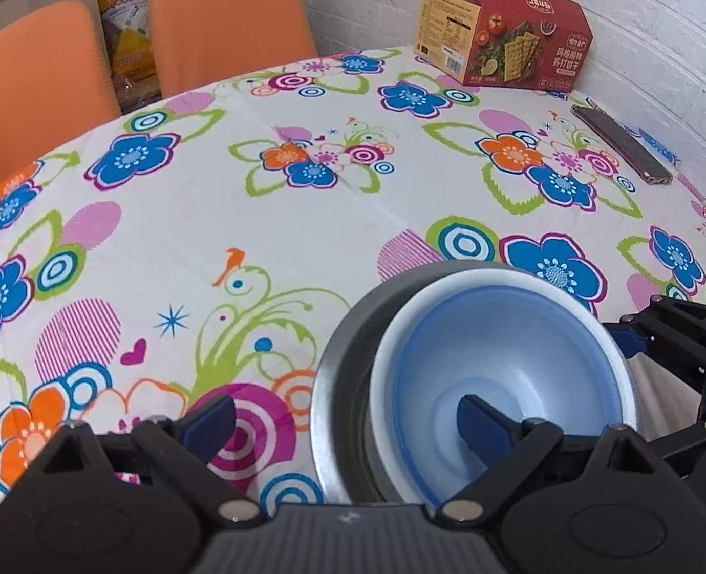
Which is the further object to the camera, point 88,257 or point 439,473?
point 88,257

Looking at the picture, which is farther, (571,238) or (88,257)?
(571,238)

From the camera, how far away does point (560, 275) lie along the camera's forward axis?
0.756 feet

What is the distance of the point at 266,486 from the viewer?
14.3 cm

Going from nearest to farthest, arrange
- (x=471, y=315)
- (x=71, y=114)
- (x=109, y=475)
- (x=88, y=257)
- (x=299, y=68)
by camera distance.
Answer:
(x=109, y=475) → (x=471, y=315) → (x=88, y=257) → (x=299, y=68) → (x=71, y=114)

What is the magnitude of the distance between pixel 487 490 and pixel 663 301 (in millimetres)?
172

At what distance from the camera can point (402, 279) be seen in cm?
15.9

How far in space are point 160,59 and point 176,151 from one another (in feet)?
1.758

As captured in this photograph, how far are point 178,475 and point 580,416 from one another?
6.19 inches

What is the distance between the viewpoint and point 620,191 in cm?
31.0

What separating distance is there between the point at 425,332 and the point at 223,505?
105 mm

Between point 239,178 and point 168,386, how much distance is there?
0.159 meters

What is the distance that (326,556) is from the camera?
0.047 metres

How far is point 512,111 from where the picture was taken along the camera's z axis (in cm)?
37.8

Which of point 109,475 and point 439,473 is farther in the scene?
point 439,473

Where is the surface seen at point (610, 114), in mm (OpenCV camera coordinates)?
(390, -269, 439)

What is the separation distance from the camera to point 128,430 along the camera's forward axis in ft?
0.488

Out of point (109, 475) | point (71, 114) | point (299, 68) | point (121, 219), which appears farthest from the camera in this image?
point (71, 114)

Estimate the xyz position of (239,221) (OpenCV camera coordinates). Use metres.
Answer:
(-0.072, -0.042, 0.234)

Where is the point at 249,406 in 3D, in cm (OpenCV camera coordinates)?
(-4.8, 5.4, 16.4)

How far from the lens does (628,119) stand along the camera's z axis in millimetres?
424

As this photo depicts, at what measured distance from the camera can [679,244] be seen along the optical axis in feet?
0.903

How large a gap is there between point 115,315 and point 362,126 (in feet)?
0.818
